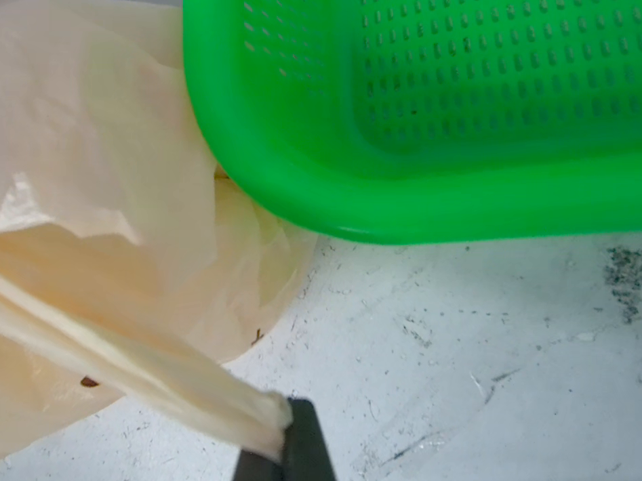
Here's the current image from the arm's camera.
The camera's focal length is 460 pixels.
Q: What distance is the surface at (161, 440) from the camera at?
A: 0.241m
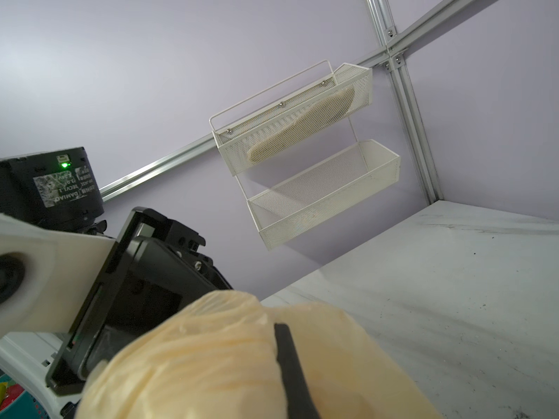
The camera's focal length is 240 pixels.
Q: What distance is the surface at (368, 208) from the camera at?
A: 0.672m
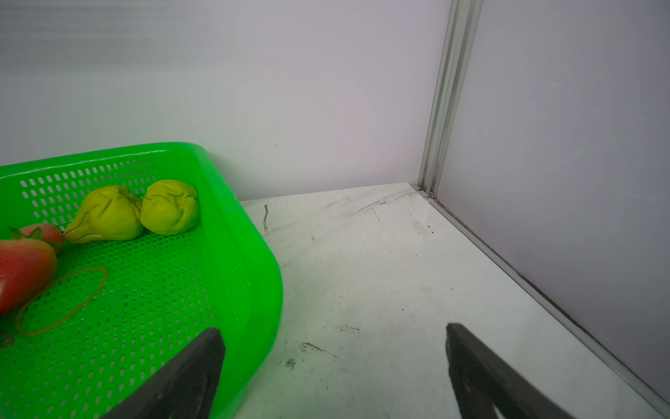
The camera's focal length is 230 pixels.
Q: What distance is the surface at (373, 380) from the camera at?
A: 0.182m
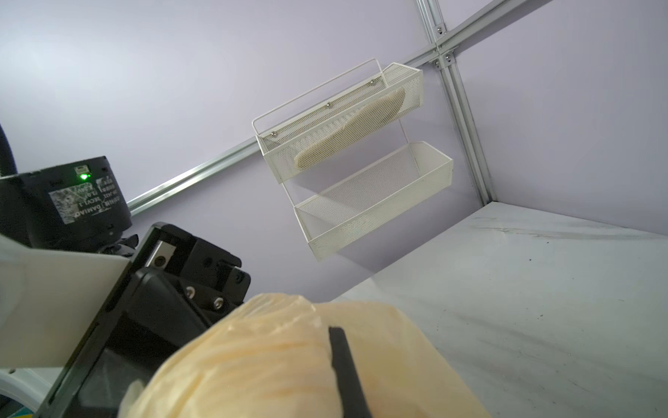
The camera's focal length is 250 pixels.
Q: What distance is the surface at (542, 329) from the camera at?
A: 0.348m
